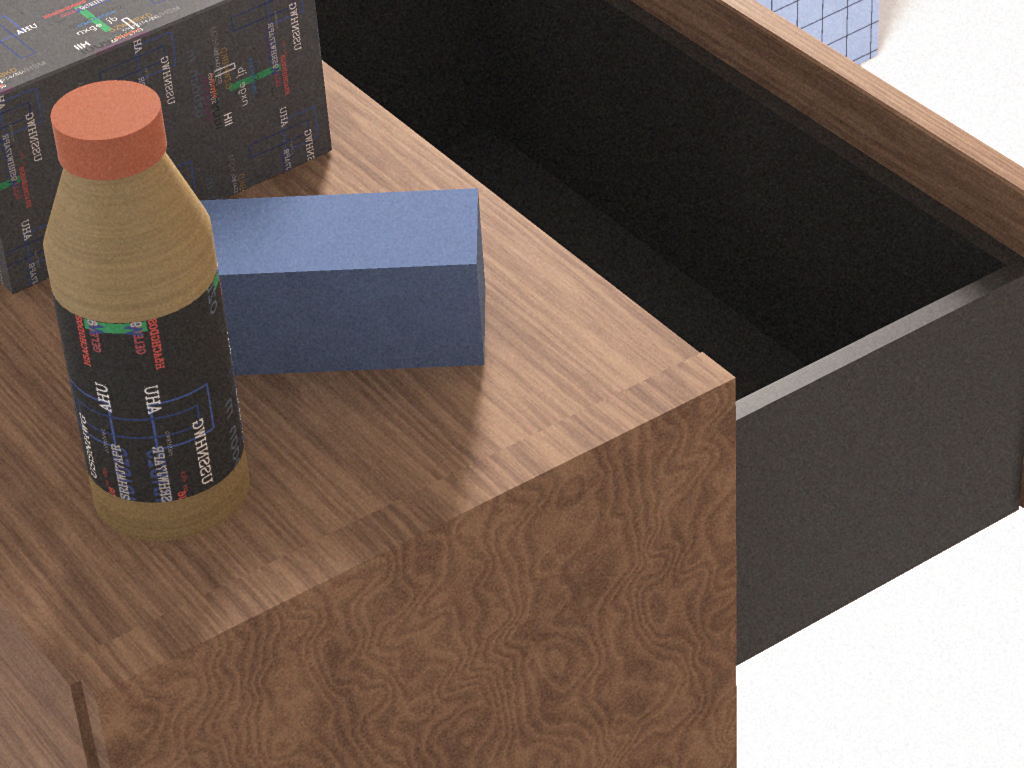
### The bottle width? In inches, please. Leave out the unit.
1.8

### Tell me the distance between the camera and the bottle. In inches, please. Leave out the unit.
29.7

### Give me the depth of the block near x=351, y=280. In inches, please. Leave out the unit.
33.1

